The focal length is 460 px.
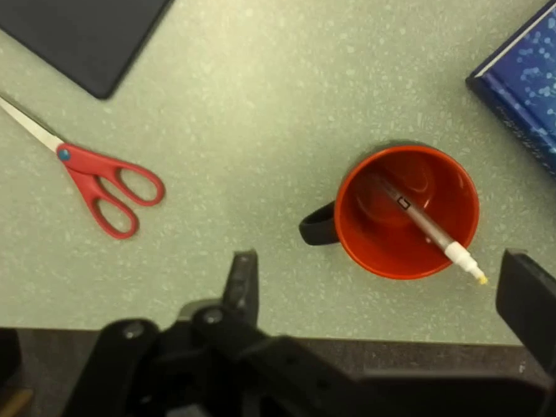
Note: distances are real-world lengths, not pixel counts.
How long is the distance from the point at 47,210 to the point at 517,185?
39.9 centimetres

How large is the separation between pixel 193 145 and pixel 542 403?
1.100 ft

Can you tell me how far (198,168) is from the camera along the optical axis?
385 mm

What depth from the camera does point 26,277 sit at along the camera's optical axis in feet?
1.442

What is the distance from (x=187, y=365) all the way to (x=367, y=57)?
0.950 feet

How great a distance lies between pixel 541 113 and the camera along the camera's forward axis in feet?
0.991

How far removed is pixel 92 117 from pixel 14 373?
132.0 centimetres

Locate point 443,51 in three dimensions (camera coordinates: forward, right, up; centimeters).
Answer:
(33.4, 12.2, 11.5)

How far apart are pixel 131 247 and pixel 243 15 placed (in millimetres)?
220

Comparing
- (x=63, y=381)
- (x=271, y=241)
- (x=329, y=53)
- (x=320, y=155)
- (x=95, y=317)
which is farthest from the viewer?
(x=63, y=381)

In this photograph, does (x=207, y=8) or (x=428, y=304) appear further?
(x=428, y=304)

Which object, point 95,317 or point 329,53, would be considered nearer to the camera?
point 329,53

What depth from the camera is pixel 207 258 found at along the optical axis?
407 mm

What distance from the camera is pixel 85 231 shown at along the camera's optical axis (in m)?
0.417

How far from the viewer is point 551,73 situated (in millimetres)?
295

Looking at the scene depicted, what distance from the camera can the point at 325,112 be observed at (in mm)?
358

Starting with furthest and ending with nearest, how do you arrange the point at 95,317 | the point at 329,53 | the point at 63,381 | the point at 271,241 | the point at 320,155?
1. the point at 63,381
2. the point at 95,317
3. the point at 271,241
4. the point at 320,155
5. the point at 329,53

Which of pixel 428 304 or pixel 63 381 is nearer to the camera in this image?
pixel 428 304

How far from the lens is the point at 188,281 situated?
1.365 ft

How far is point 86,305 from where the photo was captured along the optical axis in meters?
0.439

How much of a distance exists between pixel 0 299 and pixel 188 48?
0.307 metres

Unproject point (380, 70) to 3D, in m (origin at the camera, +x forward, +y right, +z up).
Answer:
(0.344, 0.077, 0.104)

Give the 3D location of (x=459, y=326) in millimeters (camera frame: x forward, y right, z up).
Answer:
(391, 157, -102)
